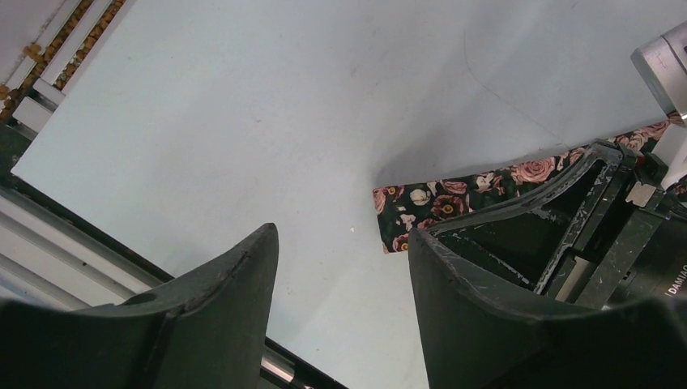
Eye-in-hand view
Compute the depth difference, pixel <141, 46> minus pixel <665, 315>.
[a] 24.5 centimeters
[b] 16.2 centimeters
a

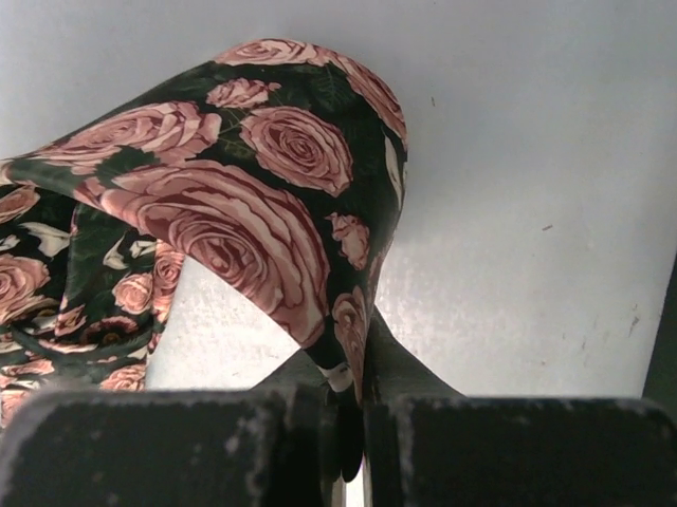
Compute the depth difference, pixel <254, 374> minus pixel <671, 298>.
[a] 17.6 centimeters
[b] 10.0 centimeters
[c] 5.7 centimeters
c

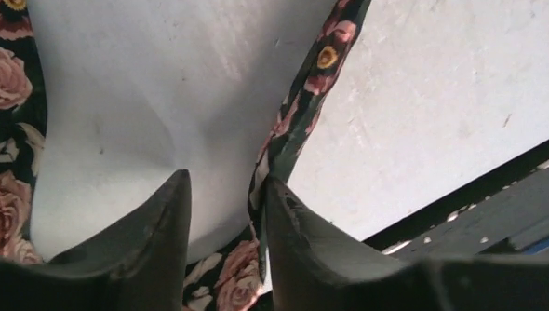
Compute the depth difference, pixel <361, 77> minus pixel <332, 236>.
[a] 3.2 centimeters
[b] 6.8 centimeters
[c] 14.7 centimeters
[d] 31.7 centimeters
b

